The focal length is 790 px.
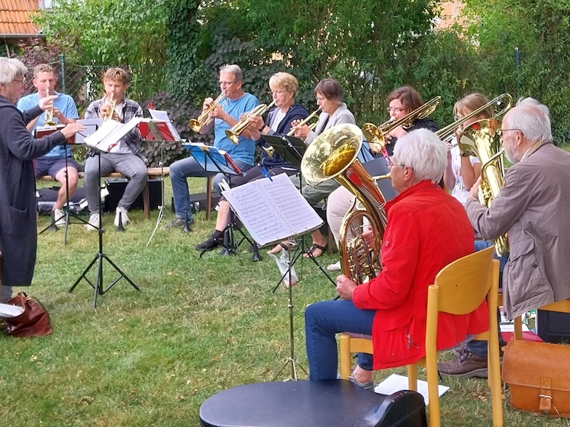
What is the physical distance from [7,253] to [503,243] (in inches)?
120

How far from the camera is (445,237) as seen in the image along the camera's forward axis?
10.5ft

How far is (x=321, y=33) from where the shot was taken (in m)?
12.2

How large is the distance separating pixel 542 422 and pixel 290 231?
1448 millimetres

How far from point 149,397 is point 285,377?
74 centimetres

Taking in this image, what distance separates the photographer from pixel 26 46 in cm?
1463

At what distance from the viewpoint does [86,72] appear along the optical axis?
12548 mm

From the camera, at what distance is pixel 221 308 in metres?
5.45

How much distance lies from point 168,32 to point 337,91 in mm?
6060

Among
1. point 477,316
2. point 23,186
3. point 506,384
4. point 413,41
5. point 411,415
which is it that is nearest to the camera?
point 411,415

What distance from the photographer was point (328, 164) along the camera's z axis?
359 centimetres

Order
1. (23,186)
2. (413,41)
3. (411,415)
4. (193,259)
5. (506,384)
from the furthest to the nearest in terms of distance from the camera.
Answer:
(413,41) > (193,259) > (23,186) > (506,384) > (411,415)

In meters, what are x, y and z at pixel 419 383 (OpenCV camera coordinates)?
(0.68, 0.86, 4.00)

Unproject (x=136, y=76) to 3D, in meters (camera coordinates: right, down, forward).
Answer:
(-2.42, -2.24, 12.76)

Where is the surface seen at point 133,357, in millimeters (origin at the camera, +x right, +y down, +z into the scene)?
(-880, 835, 4543)

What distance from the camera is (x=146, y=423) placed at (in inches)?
146

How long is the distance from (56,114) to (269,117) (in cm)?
206

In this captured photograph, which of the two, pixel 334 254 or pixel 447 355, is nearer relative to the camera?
pixel 447 355

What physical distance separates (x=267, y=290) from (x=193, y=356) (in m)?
1.36

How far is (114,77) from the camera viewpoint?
8.05 meters

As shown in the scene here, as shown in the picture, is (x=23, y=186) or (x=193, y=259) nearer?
(x=23, y=186)

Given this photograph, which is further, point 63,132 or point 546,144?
point 63,132

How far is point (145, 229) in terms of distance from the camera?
26.0ft
